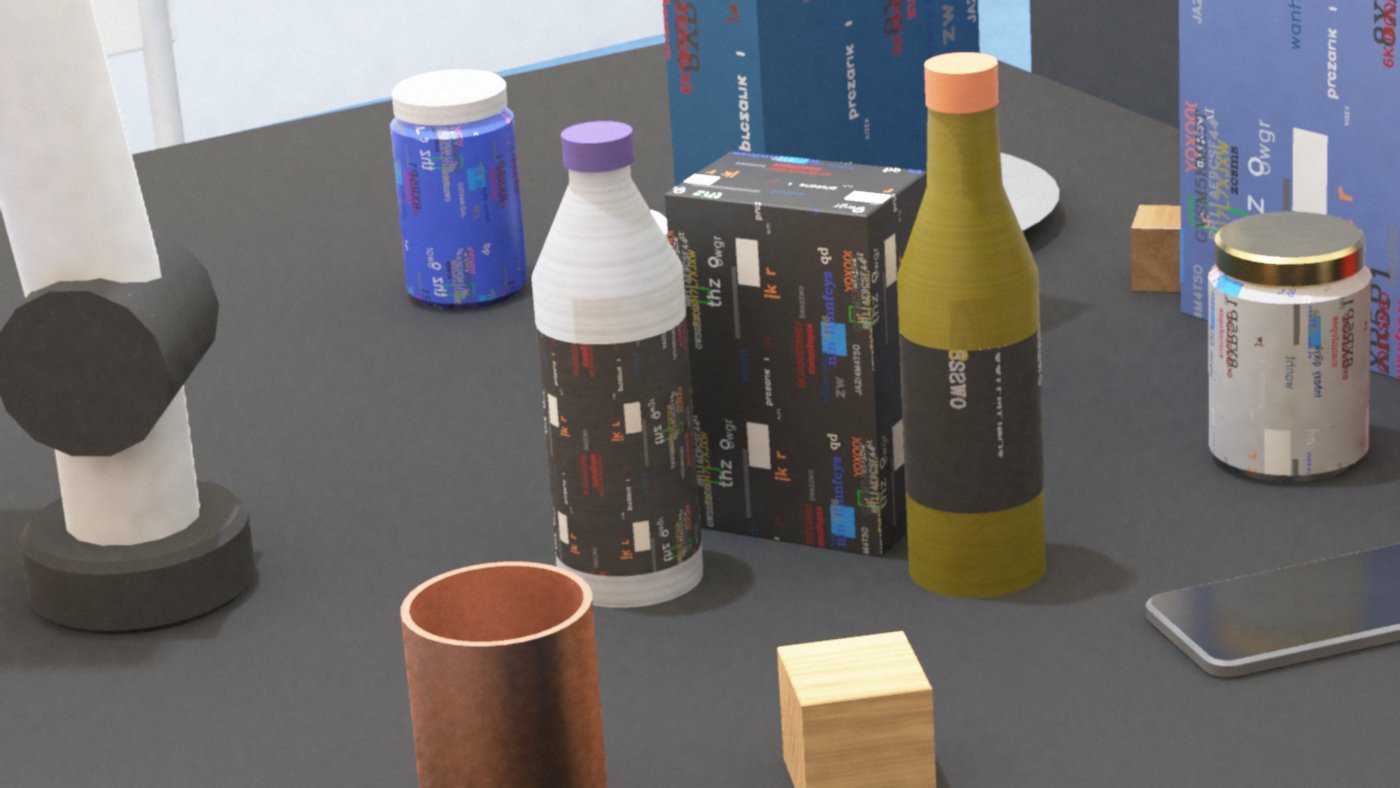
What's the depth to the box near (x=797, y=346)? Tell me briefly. Estimated at 141 cm.
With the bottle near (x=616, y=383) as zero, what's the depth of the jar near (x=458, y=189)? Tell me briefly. About 37 cm.
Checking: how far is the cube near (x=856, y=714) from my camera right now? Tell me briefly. It's 120 cm away.
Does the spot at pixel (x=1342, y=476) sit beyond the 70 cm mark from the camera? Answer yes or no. yes
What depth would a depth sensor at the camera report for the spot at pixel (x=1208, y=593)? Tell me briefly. Estimated at 136 cm.
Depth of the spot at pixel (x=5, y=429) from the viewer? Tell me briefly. Depth: 164 cm.
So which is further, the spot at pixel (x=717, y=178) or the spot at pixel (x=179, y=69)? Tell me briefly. The spot at pixel (x=179, y=69) is more distant.
